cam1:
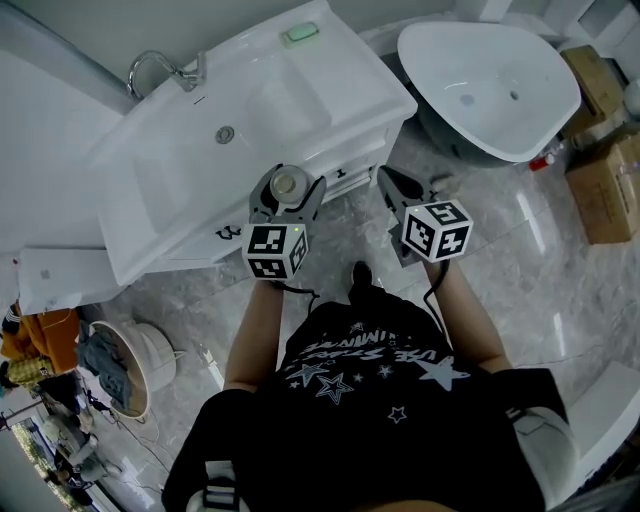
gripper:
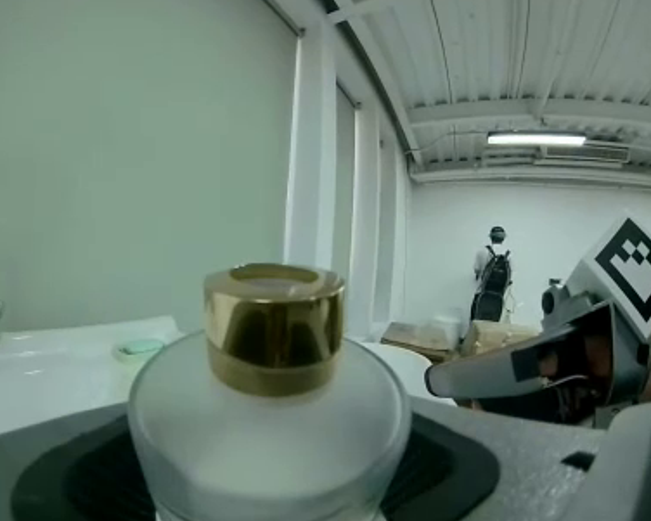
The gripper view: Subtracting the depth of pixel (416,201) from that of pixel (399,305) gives -57 cm.
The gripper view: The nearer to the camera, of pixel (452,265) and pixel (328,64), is pixel (328,64).
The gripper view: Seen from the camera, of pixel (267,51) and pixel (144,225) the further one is pixel (267,51).
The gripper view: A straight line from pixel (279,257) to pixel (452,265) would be 353 cm long.
